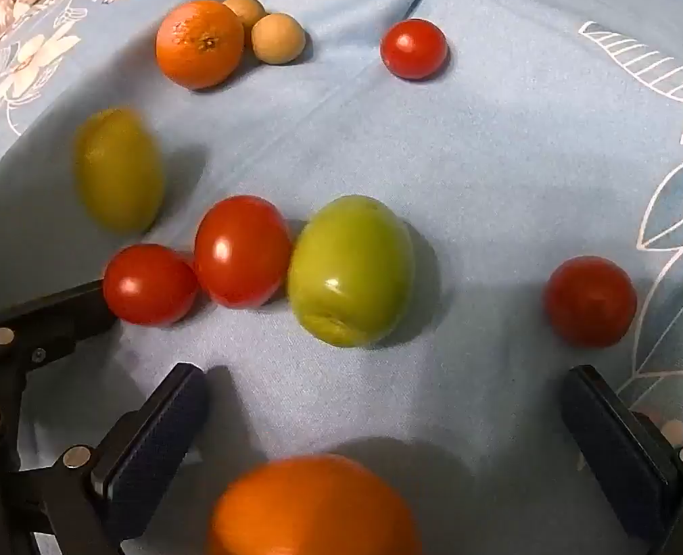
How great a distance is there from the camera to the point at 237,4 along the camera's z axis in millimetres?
171

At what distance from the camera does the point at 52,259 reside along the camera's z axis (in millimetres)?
137

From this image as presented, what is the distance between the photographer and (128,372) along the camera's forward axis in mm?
116

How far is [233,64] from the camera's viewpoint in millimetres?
169

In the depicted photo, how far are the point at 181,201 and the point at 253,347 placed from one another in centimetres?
6.5

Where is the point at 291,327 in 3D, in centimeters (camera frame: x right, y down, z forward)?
(-1.5, 1.5, 12.1)

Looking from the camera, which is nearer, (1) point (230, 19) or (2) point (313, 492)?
(2) point (313, 492)

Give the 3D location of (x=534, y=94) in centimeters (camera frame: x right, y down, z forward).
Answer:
(8.1, -7.8, 15.2)

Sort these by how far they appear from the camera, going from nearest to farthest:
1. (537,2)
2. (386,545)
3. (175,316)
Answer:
1. (386,545)
2. (175,316)
3. (537,2)

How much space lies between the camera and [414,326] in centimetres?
11.8

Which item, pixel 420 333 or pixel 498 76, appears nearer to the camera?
pixel 420 333

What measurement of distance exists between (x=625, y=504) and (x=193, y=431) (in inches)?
4.15

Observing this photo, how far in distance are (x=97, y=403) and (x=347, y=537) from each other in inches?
3.53

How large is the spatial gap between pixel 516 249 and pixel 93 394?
0.472 feet

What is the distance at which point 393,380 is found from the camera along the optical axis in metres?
0.111

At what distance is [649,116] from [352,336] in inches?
6.04

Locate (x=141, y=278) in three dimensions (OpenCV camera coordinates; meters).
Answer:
(-0.058, 0.001, 0.111)

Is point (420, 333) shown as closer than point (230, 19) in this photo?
Yes

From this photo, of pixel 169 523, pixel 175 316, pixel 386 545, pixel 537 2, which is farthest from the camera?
pixel 537 2

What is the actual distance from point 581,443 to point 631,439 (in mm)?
22

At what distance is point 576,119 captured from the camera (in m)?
0.144

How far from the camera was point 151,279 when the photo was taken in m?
0.112

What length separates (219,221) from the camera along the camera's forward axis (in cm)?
10.8
